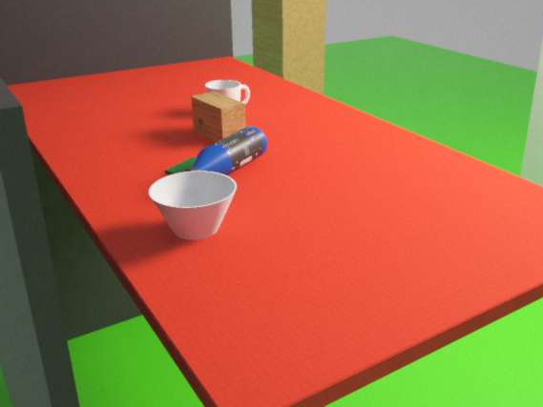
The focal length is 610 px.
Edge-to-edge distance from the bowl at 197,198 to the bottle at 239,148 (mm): 68 mm
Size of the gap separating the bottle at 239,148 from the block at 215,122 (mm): 64 mm
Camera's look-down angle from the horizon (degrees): 26°
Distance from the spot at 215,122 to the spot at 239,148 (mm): 189 mm
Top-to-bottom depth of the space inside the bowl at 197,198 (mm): 70 mm
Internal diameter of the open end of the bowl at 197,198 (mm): 133 mm
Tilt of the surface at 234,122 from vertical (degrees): 0°
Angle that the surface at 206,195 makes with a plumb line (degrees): 24°
